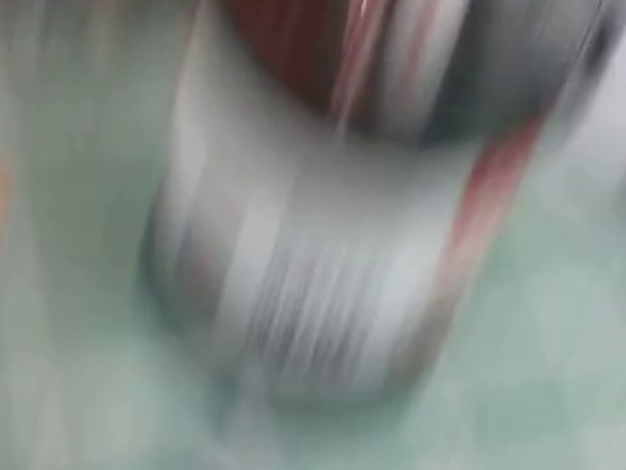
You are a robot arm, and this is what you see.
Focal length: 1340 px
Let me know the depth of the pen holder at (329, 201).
Estimated at 0.285 metres.
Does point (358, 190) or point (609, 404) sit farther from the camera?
I think point (609, 404).
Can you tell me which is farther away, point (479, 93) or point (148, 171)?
Point (148, 171) is further.
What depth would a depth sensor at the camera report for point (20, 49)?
That's 0.395 metres.
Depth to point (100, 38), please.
About 0.403 metres from the camera.
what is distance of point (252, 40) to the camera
The depth is 0.285 metres.
